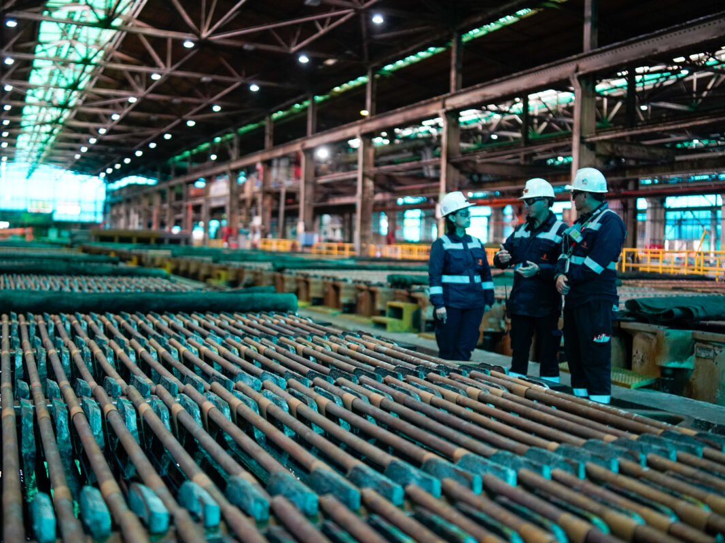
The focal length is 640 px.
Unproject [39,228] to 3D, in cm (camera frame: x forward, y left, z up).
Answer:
(4665, 2383, 318)

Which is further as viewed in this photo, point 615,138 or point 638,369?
point 615,138

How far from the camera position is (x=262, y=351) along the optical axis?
129 inches

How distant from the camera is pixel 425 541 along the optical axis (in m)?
1.26

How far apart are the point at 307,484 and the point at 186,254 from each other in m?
16.4

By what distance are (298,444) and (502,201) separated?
2088cm

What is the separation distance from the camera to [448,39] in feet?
60.6

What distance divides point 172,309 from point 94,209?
2523 inches

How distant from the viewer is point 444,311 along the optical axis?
4.79m

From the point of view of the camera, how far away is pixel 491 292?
198 inches

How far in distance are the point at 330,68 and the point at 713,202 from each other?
18.7 m

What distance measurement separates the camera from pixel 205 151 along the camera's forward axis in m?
42.1

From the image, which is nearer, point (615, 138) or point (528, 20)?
point (615, 138)

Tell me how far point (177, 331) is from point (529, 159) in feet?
57.4

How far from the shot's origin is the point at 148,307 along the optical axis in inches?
191

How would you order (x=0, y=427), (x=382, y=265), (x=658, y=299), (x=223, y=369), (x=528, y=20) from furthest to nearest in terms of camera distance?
(x=528, y=20) > (x=382, y=265) > (x=658, y=299) > (x=223, y=369) > (x=0, y=427)

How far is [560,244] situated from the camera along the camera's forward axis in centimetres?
462

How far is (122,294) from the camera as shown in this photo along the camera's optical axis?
15.9 ft

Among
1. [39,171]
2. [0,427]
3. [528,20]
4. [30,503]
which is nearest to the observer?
[30,503]

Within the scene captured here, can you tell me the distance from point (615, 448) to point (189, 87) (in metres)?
27.5

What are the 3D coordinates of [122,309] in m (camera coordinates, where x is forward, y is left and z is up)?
(4.84, 1.83, -0.29)

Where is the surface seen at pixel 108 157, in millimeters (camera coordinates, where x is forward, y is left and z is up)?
(45633, 18326, 8254)

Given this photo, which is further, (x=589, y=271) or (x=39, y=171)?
(x=39, y=171)
